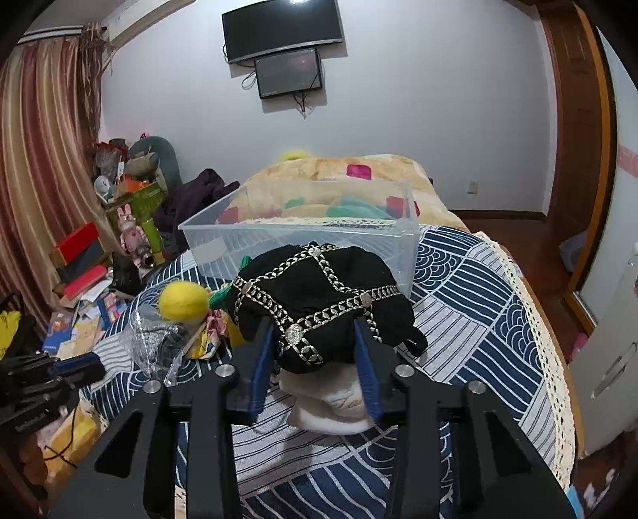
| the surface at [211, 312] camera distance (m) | 0.194 |
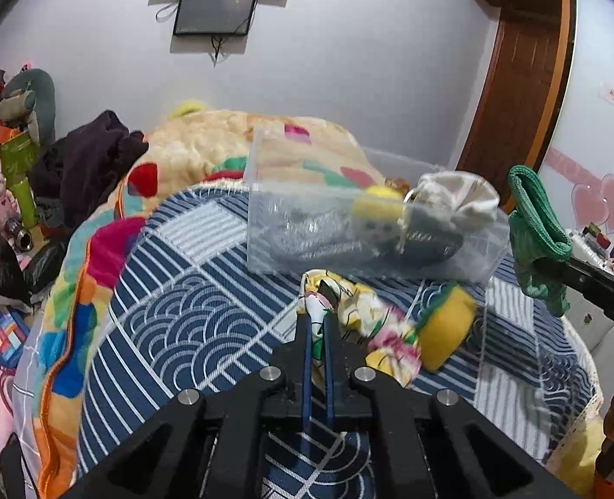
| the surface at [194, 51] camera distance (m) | 1.026 |
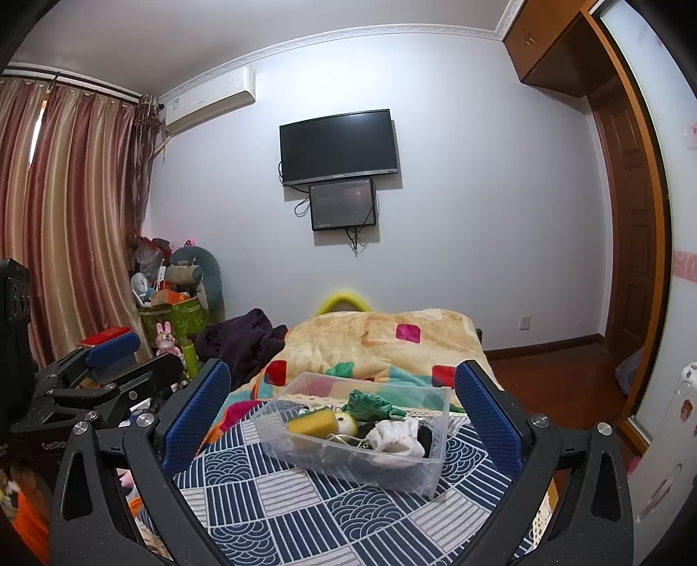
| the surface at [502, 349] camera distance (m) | 1.644 |
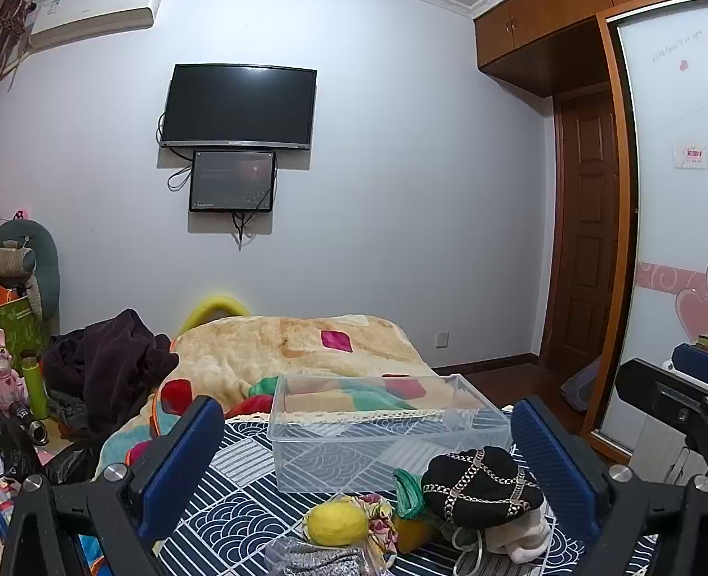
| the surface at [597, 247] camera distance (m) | 1.796 |
